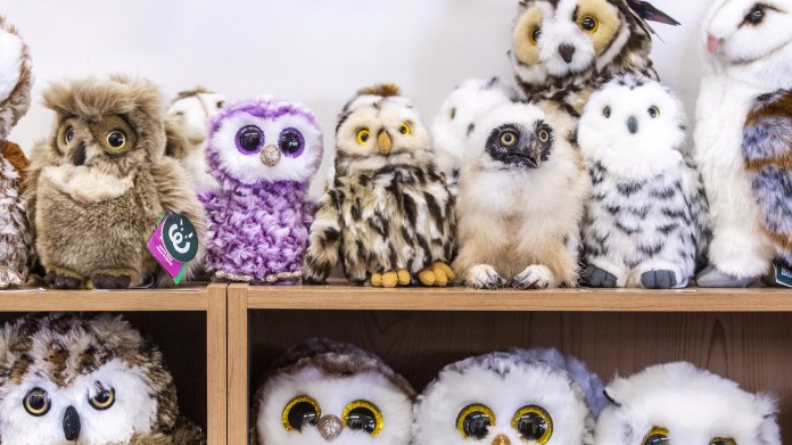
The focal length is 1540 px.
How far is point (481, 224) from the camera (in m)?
1.321
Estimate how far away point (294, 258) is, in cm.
134.5
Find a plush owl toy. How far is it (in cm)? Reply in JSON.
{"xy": [768, 125], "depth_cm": 132.8}
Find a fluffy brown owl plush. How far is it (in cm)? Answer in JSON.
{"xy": [104, 183], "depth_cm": 129.6}
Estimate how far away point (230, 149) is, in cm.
132.6
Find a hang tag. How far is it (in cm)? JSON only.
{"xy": [173, 244], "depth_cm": 130.0}
